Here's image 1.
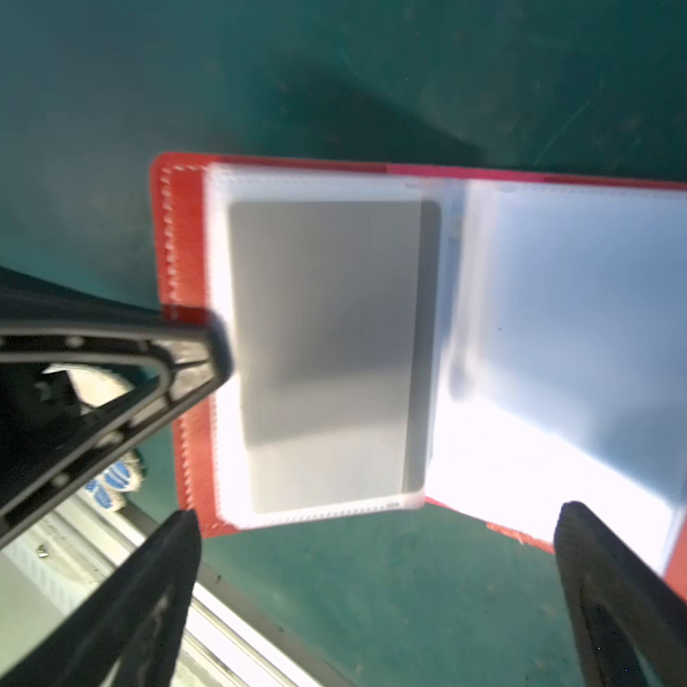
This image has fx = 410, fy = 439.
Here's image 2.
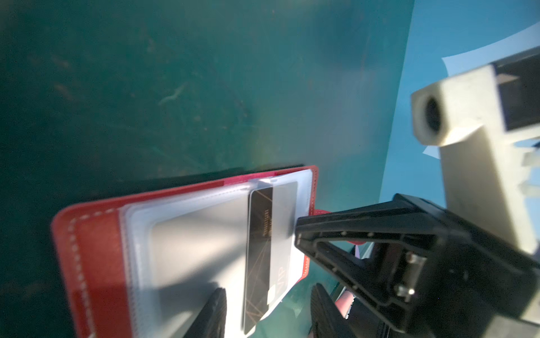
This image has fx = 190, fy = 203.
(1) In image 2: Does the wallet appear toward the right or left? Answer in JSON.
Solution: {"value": "left"}
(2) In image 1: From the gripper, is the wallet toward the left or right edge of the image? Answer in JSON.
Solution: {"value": "right"}
